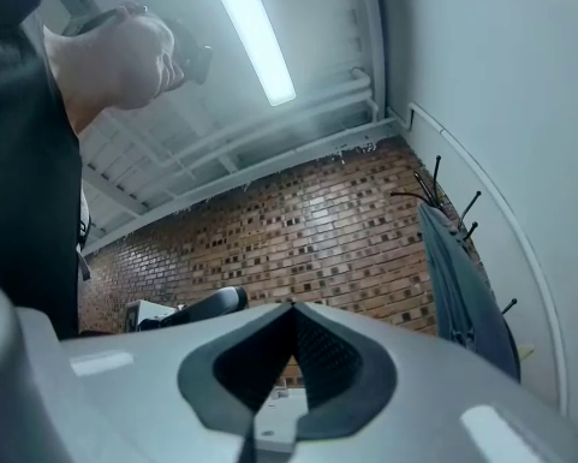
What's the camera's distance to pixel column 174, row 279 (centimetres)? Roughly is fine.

155 cm.

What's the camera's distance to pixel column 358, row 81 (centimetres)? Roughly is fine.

110 cm.

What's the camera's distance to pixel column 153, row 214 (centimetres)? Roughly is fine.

216 cm.

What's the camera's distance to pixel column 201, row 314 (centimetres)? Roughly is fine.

18 cm.

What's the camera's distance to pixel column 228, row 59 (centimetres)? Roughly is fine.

105 cm.

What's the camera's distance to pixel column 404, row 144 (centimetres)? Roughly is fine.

131 cm.

